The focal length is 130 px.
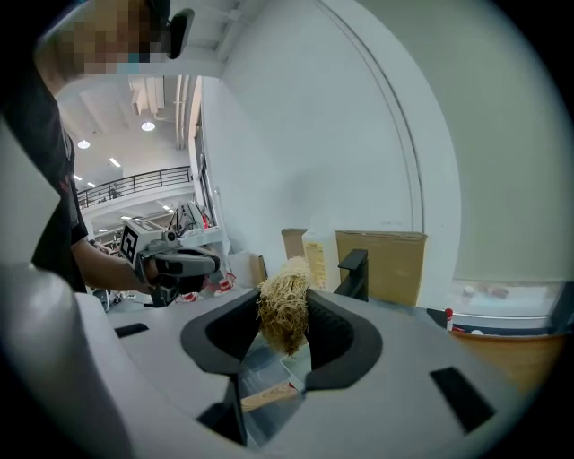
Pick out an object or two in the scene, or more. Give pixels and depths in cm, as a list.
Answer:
- straw-coloured scrubber (283, 314): 8.8 cm

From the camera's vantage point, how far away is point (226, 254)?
3.848 ft

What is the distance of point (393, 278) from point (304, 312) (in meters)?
0.386

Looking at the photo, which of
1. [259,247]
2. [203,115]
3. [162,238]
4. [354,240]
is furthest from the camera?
[203,115]

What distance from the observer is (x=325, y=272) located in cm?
39.6

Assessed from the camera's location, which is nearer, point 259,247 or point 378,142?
point 378,142

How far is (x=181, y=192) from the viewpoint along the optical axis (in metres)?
5.419

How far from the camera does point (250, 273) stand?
1.244 metres

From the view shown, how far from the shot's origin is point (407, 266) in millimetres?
282

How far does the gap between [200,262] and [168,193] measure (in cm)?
740.7

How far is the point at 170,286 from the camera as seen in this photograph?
0.633 ft

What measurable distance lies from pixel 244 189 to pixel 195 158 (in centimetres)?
590.6

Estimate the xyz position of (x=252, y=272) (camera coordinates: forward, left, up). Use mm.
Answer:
(1238, 317, -448)

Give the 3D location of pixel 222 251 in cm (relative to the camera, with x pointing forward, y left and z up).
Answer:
(120.2, 59.3, -24.7)

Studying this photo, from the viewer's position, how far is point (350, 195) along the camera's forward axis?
413 millimetres

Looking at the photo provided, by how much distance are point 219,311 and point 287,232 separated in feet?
2.074

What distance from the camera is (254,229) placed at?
106.5 centimetres

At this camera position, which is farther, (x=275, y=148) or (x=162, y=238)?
(x=275, y=148)
